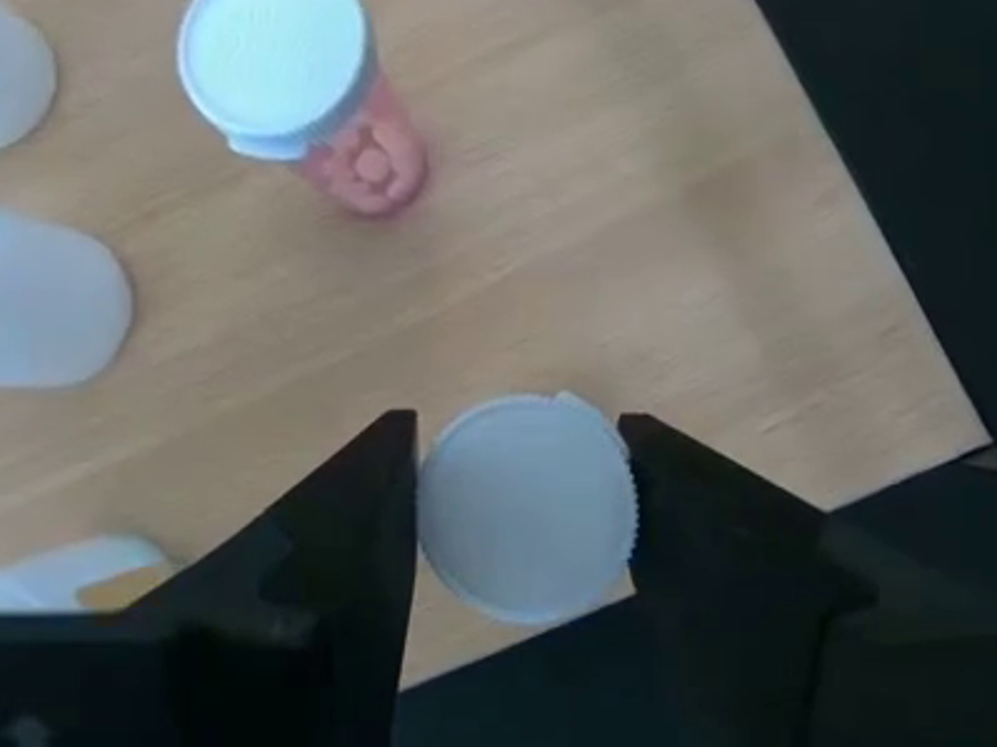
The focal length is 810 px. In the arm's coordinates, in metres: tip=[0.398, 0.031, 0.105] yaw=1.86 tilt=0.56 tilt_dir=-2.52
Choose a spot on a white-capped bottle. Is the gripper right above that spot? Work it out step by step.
White-capped bottle: pixel (520, 503)
Going straight down, the gripper lands at: (521, 445)
Offset right in the picture ≈ 0.001 m
Offset up in the picture ≈ -0.007 m
Picture right, in the arm's axes = (cos(yaw), sin(yaw)) = (cos(1.86), sin(1.86)) = (-0.285, 0.958)
Picture up, in the arm's axes = (-sin(yaw), cos(yaw)) = (-0.958, -0.285)
Move = offset right · picture right + offset up · picture up = 0.001 · (-0.285, 0.958) + (-0.007) · (-0.958, -0.285) = (0.006, 0.003) m
New position = tip + move = (0.398, 0.031) + (0.006, 0.003) = (0.404, 0.034) m
Distance to move = √(0.006² + 0.003²) = 0.007 m
Lined up (within 0.02 m)? 0.007 < 0.02, so yes
